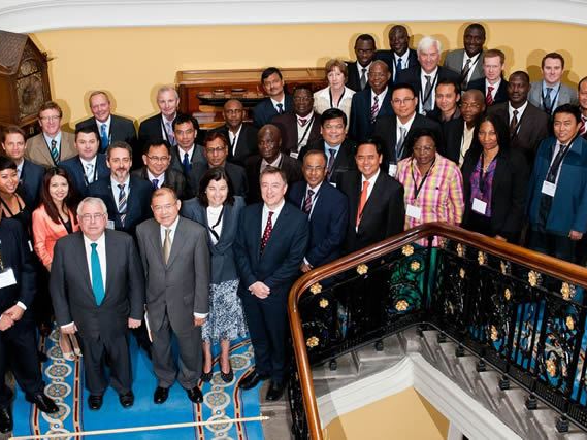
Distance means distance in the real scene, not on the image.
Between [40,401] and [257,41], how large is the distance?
14.5 feet

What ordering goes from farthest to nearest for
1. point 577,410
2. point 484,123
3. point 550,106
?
point 550,106 → point 484,123 → point 577,410

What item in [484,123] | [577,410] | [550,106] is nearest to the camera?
[577,410]

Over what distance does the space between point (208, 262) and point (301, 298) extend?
0.72m

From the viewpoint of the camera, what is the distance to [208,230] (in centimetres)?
613

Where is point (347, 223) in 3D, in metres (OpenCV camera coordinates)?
(0.40, 0.02, 6.23)

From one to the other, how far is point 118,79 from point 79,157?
2260mm

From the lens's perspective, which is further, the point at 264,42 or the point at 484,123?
the point at 264,42

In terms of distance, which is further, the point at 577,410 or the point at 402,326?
the point at 402,326

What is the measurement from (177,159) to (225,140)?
567mm

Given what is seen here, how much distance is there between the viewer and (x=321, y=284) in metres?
6.14

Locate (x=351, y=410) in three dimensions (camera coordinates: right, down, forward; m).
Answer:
(0.45, 1.48, 6.51)

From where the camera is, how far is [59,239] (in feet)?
18.8

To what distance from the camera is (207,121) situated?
825cm

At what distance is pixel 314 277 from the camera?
5.69m

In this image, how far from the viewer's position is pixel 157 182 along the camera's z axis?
21.7ft

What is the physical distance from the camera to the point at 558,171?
257 inches

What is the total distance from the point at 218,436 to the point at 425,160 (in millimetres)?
2542

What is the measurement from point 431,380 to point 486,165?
1.71 metres

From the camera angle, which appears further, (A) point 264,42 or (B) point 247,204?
(A) point 264,42

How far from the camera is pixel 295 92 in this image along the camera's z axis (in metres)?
7.18

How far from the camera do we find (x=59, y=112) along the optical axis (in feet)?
22.8

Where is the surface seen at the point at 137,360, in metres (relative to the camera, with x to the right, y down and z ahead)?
(-1.25, 1.13, 6.75)
